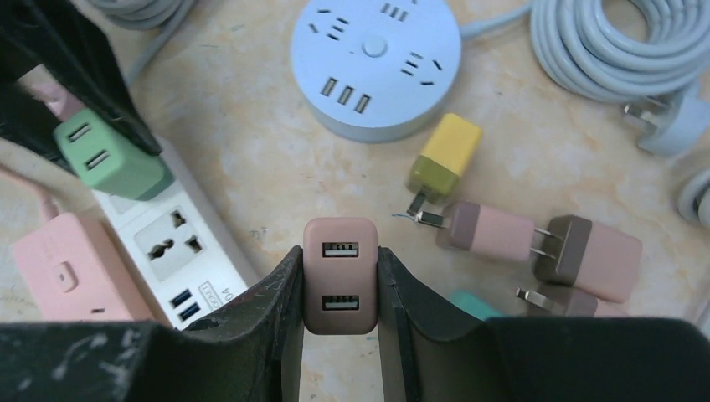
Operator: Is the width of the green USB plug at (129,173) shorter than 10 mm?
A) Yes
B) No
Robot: B
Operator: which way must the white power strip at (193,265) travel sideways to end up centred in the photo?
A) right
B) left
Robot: A
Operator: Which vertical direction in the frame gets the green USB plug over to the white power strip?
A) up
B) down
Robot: B
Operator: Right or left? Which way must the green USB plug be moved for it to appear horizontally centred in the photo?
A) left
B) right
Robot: B
